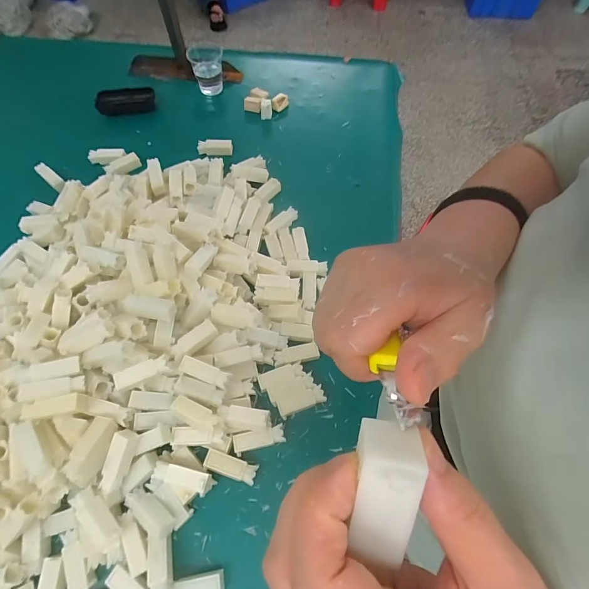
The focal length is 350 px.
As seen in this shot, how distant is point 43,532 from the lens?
0.384m

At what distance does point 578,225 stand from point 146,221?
0.494 m

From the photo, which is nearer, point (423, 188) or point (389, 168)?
point (389, 168)

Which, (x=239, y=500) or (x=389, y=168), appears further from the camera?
(x=389, y=168)

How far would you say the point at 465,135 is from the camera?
1591mm

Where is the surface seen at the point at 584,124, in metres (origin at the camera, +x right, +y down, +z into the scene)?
(0.206, -0.121, 0.250)

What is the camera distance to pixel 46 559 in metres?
0.368

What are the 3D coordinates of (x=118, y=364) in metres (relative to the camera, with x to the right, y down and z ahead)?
(-0.208, 0.082, 0.414)

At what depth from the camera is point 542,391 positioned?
0.544ft

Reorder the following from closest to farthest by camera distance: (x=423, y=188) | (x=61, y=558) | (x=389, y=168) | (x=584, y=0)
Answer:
1. (x=61, y=558)
2. (x=389, y=168)
3. (x=423, y=188)
4. (x=584, y=0)

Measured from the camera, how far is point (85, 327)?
0.423 meters

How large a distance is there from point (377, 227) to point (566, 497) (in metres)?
0.525

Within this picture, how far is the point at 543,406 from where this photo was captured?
16.3cm

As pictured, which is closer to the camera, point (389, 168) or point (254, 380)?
point (254, 380)

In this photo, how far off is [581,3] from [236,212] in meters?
2.373

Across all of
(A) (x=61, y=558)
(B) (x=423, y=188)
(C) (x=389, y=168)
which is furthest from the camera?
(B) (x=423, y=188)

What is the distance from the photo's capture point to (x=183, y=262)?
47.5 centimetres

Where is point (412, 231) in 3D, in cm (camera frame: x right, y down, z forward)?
(48.8, -26.0, 145.2)

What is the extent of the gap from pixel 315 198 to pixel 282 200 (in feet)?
0.190

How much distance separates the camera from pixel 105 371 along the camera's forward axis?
0.423 meters

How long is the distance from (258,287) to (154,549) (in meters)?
0.321

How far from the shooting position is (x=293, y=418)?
44.6 cm

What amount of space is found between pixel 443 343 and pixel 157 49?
35.32 inches
